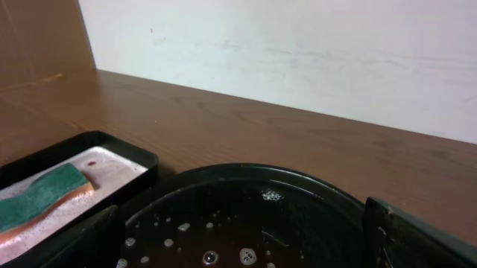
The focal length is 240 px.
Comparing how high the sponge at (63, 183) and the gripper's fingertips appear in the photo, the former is higher.
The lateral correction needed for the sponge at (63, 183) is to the left.
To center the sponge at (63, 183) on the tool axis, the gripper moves 240 mm to the left and 130 mm down.
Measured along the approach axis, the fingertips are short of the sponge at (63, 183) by 198 mm.
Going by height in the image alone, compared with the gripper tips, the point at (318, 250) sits lower.
